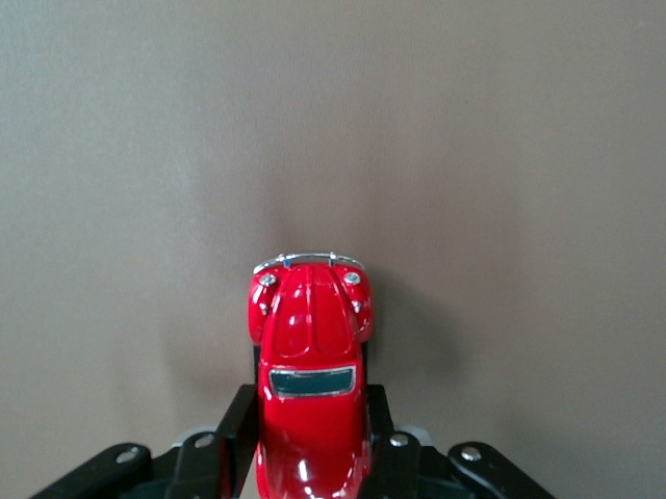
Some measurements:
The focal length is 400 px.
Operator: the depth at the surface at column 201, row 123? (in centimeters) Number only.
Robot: 14.8
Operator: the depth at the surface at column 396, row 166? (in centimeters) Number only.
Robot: 15.7
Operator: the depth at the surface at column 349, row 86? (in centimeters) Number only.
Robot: 15.1
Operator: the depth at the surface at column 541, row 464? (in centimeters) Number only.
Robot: 18.2
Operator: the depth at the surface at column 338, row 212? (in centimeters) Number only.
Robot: 15.7
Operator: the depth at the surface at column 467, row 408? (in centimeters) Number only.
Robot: 17.5
